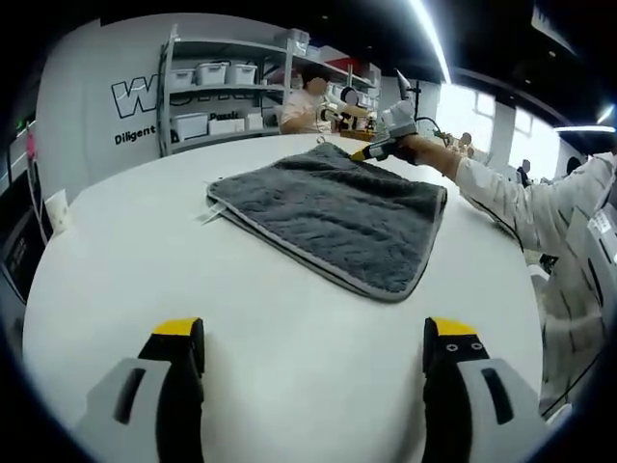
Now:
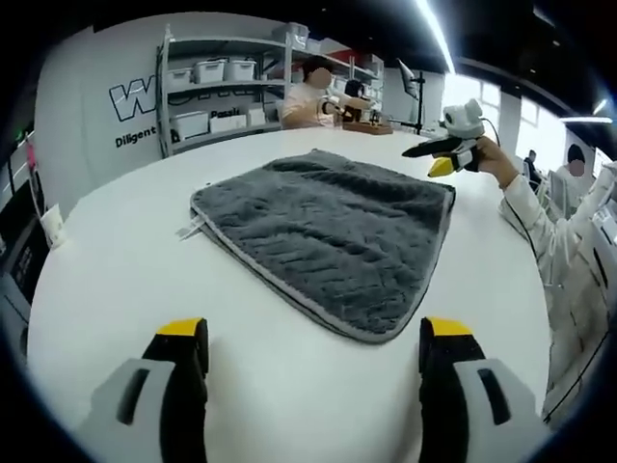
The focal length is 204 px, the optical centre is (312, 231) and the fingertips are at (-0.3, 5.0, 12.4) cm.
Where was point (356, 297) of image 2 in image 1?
[373, 264]
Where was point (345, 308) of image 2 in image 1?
[365, 272]
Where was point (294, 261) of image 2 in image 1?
[317, 238]
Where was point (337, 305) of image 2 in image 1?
[359, 270]
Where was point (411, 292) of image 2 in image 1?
[414, 263]
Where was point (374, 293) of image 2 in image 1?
[386, 263]
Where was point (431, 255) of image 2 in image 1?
[428, 238]
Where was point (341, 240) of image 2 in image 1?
[354, 224]
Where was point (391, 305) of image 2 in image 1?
[401, 271]
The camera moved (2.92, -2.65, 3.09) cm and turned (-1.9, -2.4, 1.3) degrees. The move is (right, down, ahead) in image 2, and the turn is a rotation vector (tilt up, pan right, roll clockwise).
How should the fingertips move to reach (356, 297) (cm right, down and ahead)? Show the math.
Same point in image 1: (373, 264)
Lens distortion: small
Without the rotation = (373, 264) rotated by (1.9, 2.4, -1.3) degrees = (383, 256)
Parallax in y = 256 − 297 = -41 px
Pixels from centre = 256 − 231 = 25 px
Depth = (focal length × move down − pixels from centre × move ahead) ÷ parallax = (204 × (-2.65) − 25 × 3.09) ÷ (-41) = (-540.6 − 77.25) ÷ (-41) = -617.85 ÷ (-41) = 15.1 cm
Right of the camera ≈ 3.5 cm
Down from the camera ≈ 5.1 cm
From the fingertips = (right, down, depth) − fingertips = (3.5, 5.1, 15.1) − (-0.3, 5.0, 12.4) = (3.8, 0.1, 2.7) cm
Is that point where the fingertips would close? no
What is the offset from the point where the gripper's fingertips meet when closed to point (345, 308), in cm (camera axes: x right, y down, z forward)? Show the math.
Same point in image 1: (365, 272)
Lens distortion: small
Without the rotation = (365, 272) rotated by (1.9, 2.4, -1.3) degrees = (375, 264)
Parallax in y = 264 − 308 = -44 px
Pixels from centre = 264 − 231 = 33 px
Depth = (focal length × move down − pixels from centre × move ahead) ÷ parallax = (204 × (-2.65) − 33 × 3.09) ÷ (-44) = (-540.6 − 101.97) ÷ (-44) = -642.57 ÷ (-44) = 14.6 cm
Right of the camera ≈ 2.5 cm
Down from the camera ≈ 5.8 cm
From the fingertips = (right, down, depth) − fingertips = (2.5, 5.8, 14.6) − (-0.3, 5.0, 12.4) = (2.8, 0.8, 2.2) cm
Is that point where the fingertips would close? no
